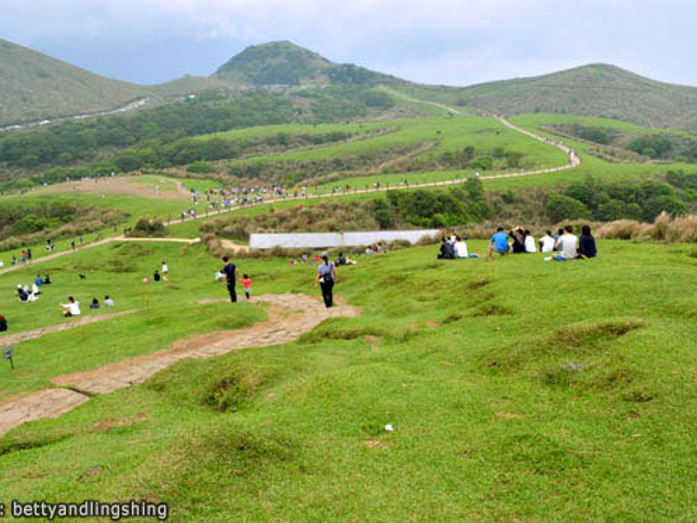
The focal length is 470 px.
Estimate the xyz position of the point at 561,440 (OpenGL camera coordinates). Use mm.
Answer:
(2740, -2306, -5849)

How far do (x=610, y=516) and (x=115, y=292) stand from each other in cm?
3300

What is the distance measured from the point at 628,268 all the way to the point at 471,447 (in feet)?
32.3

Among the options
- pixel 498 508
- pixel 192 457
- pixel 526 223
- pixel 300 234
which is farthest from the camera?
pixel 526 223

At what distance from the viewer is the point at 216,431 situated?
21.2 ft

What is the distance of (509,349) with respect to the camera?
9.12 m

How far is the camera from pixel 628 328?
864 cm

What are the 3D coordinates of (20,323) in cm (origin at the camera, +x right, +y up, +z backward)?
(-1554, -294, -2376)

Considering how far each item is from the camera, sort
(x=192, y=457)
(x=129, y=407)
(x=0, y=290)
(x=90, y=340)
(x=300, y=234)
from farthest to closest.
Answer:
(x=300, y=234) > (x=0, y=290) > (x=90, y=340) > (x=129, y=407) > (x=192, y=457)

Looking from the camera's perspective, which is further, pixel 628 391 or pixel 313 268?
pixel 313 268

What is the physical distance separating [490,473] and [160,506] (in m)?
3.72

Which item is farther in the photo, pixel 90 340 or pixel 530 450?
pixel 90 340

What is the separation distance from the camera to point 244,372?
10.3m

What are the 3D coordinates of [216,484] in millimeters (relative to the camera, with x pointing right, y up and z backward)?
(-1519, -2596, -5625)

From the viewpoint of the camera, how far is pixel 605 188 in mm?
66011

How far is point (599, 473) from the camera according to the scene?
5135 millimetres

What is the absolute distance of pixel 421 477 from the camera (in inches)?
222

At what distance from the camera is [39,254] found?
48.1m

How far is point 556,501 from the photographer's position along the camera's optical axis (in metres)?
4.89

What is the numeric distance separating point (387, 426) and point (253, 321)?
34.2 feet

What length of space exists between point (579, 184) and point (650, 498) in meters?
69.8

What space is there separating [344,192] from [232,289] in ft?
161

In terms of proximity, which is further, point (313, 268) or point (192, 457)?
point (313, 268)
